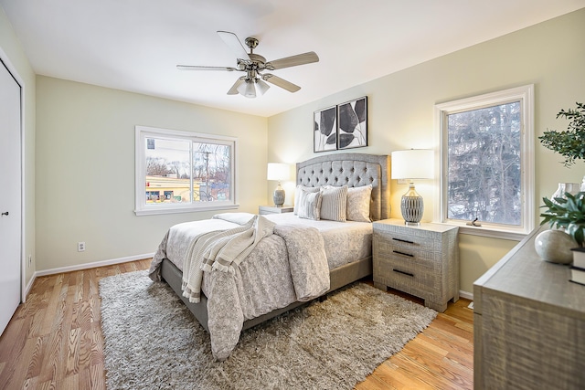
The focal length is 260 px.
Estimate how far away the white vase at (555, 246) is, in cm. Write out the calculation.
Opposite edges: (533, 245), (577, 245)
Physical size ≈ 15.9 cm
Size in pixels = 577 − 533 = 44 px
Distance = focal length × physical size ÷ size in pixels = 260 × 15.9 ÷ 44 = 94.0 cm
